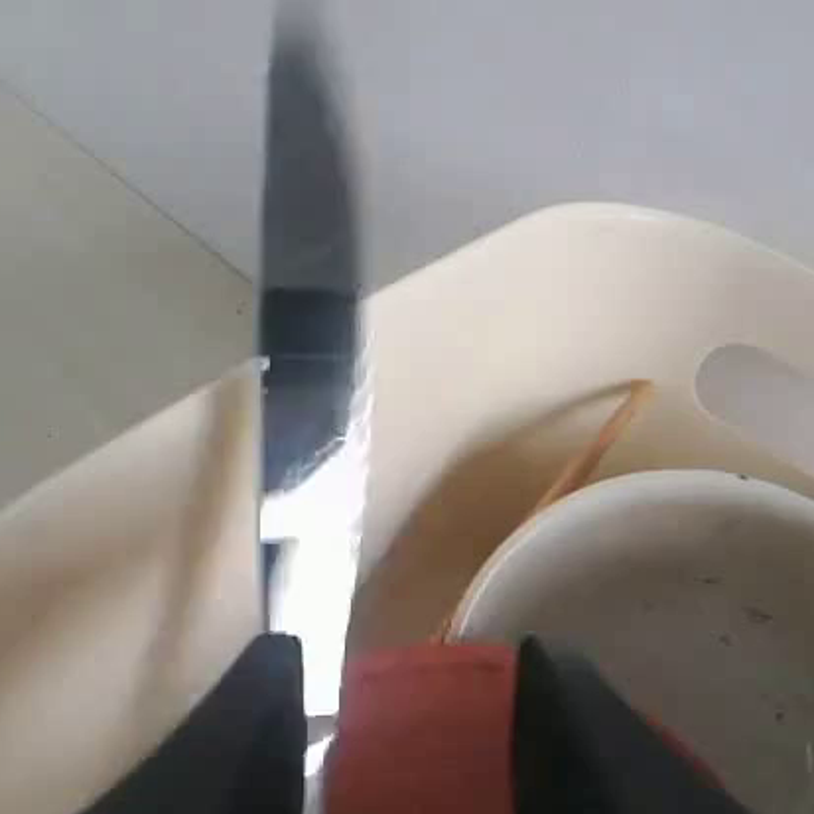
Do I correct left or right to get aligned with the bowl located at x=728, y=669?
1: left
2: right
2: right
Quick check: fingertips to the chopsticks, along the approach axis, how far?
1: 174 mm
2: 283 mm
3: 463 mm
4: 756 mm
1: 174 mm
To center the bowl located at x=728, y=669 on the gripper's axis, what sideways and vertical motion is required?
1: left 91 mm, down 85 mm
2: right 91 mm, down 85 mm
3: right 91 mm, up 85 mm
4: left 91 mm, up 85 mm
2: right 91 mm, down 85 mm
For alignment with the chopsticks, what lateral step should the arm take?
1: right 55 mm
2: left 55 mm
1: right 55 mm
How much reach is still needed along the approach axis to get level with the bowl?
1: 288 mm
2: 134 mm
2: 134 mm
